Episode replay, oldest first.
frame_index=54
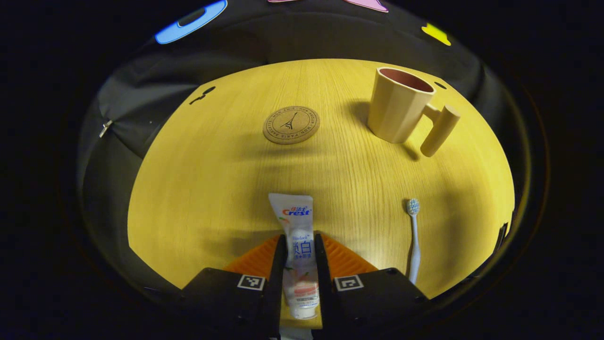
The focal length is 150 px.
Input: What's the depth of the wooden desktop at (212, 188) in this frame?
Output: 20 cm
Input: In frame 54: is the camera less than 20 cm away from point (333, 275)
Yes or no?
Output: Yes
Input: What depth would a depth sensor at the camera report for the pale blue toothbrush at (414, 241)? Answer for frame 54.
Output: 13 cm
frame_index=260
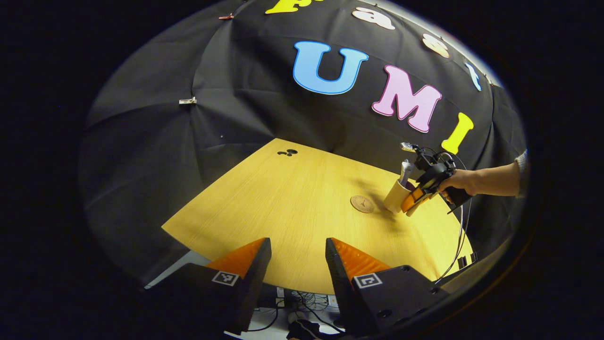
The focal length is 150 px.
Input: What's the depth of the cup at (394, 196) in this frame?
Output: 42 cm
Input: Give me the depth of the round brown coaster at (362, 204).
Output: 48 cm
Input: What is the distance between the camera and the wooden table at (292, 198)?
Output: 43 cm
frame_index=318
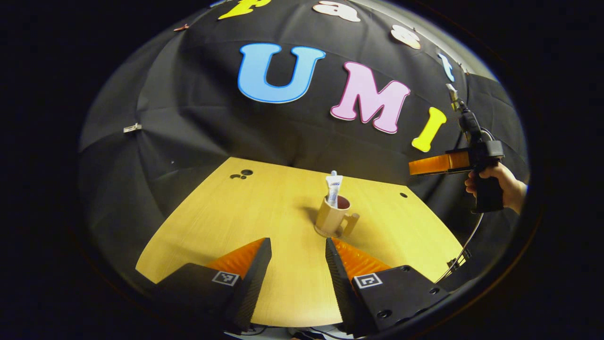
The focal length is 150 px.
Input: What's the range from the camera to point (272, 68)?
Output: 45 cm
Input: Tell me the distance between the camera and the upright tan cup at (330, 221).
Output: 38 cm
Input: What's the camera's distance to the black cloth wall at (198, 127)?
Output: 55 cm
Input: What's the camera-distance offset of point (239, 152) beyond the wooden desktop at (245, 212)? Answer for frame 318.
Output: 27 cm
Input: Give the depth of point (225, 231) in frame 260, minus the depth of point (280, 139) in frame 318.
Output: -38 cm
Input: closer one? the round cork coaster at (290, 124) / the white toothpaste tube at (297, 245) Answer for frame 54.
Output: The white toothpaste tube
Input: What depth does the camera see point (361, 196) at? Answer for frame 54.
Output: 17 cm
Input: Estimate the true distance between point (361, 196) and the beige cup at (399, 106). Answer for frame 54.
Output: 13 cm
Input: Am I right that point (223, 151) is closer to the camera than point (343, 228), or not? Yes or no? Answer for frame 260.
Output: No
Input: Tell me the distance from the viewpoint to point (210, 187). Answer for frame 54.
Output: 20 cm
